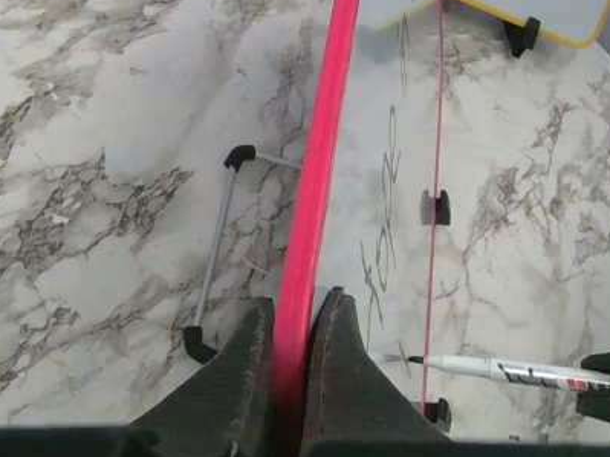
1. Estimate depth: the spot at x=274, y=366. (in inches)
4.2 inches
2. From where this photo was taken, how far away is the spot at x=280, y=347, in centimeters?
11.1 centimeters
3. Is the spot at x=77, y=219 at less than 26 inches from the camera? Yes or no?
yes
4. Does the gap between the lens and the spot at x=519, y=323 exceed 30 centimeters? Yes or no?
yes
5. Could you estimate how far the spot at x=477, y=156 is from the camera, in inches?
22.7 inches
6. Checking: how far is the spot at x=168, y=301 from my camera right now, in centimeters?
38.5 centimeters
